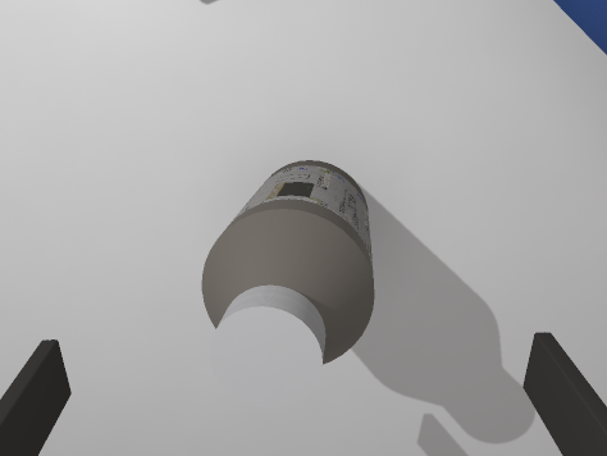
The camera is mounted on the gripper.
[request] How far is the bottle near 290,283 from me, looking through this camera?
[reply] 14.2 cm
[request] When you look at this photo, can you tell me which of the two, the surface at 398,73 or the surface at 282,375, is positioned farther away from the camera that took it?
[reply] the surface at 398,73
[request] Tell me if the surface at 512,83 is farther away than the surface at 119,274.
[reply] no
[request] Distance of the surface at 35,149 from the lens?
[reply] 26.0 cm
